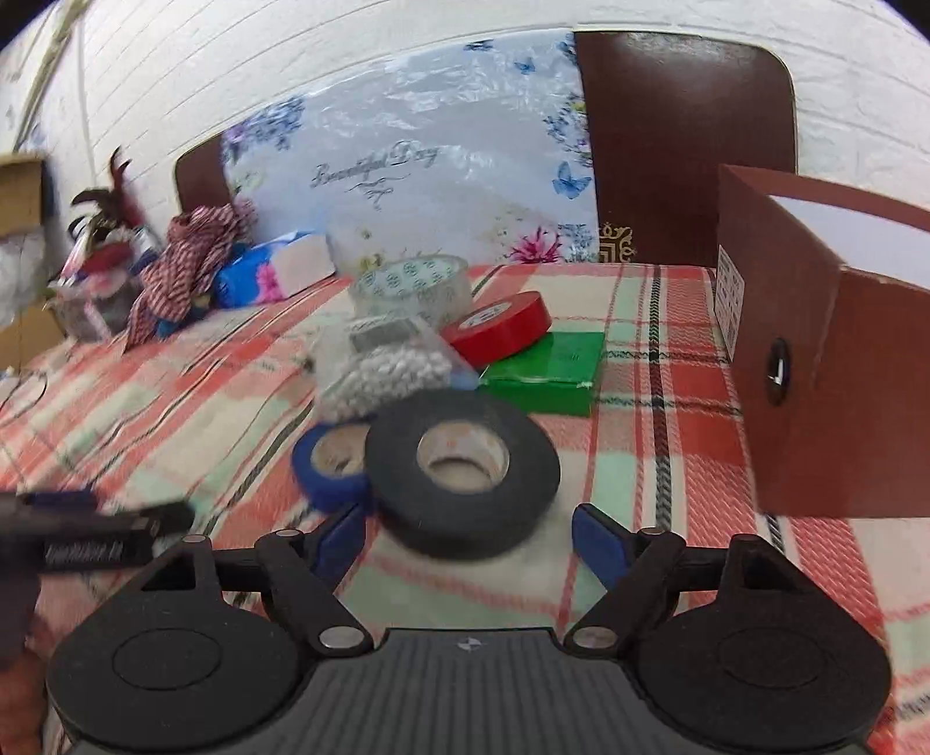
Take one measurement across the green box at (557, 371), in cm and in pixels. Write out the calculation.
Physical size: about 5.6 cm
Edges: (489, 366), (596, 374)
Size in pixels = sqrt((596 - 489)^2 + (374 - 366)^2) = 107 px
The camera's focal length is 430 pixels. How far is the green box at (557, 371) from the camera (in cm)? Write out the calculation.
Depth = focal length * physical size / size in pixels = 430 * 5.6 / 107 = 22.5 cm
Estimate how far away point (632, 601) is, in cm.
6.5
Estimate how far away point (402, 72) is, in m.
0.34
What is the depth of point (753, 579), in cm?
7.2
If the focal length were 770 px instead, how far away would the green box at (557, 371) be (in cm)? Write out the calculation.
Depth = focal length * physical size / size in pixels = 770 * 5.6 / 107 = 40.3 cm
